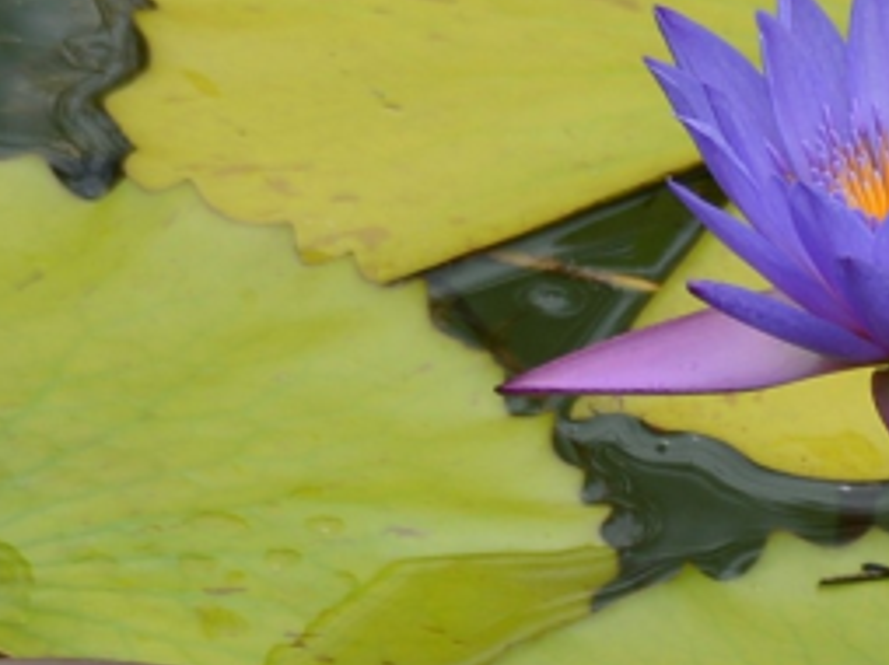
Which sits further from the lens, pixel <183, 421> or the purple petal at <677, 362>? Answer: pixel <183, 421>
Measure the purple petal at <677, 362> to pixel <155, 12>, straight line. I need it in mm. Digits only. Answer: 290
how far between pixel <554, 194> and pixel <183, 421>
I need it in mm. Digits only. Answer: 89
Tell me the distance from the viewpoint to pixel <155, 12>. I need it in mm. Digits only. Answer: 751
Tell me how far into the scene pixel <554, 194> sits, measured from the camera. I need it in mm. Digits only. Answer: 716
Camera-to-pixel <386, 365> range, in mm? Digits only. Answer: 679
